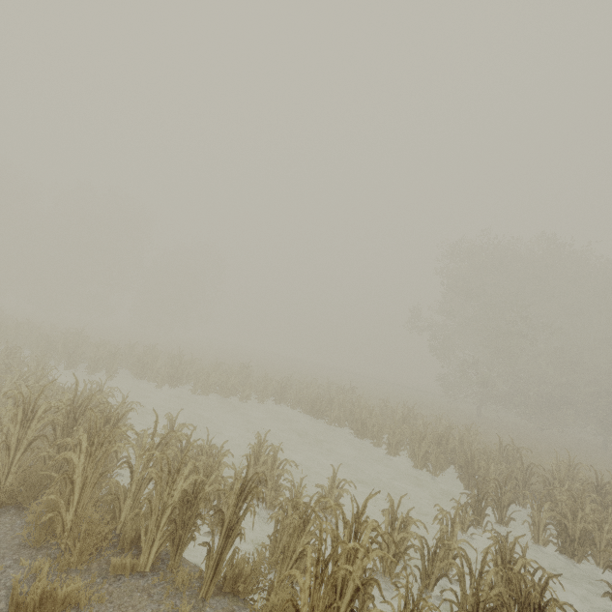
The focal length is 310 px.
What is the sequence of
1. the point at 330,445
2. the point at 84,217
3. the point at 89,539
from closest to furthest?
the point at 89,539 → the point at 330,445 → the point at 84,217

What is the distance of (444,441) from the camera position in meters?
13.2

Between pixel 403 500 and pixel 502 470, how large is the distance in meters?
3.80

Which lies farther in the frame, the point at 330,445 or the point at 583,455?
the point at 583,455

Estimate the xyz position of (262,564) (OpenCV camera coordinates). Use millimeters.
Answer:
(-703, 4173, 5013)

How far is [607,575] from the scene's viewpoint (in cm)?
789

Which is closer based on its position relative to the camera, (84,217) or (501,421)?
(501,421)

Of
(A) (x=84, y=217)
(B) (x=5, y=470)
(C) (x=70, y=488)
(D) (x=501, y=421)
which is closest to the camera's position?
(C) (x=70, y=488)

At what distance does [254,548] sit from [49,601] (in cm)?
398

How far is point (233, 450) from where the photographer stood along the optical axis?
1186 centimetres

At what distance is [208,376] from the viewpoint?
56.5 feet

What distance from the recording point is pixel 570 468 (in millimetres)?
12142

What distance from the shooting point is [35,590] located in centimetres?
346

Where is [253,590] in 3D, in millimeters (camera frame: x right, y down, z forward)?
(-773, 4211, 4595)

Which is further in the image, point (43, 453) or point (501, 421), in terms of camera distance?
point (501, 421)

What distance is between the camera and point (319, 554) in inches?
135

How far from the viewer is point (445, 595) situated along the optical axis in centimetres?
626

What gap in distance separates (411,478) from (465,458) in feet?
7.34
